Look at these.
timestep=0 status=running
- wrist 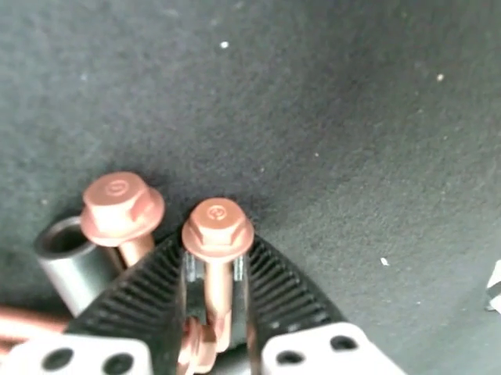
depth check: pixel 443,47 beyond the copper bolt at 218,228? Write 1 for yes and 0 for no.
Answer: 1
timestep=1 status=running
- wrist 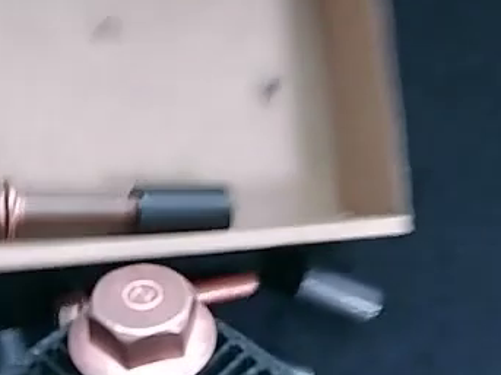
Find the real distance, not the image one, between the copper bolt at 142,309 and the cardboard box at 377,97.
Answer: 17.4 cm.
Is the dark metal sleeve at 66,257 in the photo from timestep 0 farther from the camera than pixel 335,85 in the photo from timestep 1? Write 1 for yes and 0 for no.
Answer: 0
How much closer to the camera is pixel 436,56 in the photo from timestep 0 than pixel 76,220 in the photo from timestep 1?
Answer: 9.4 cm.
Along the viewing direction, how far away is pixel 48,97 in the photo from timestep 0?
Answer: 9.7 cm.
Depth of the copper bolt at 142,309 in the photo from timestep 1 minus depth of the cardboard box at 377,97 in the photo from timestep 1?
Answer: -15.2 cm.
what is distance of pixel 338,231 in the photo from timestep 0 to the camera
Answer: 16.3 cm.
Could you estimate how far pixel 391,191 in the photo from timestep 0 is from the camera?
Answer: 16.0 cm.
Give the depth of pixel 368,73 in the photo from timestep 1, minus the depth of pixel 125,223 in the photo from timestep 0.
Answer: 16.0 cm.
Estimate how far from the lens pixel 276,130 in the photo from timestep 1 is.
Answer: 25.8 cm.
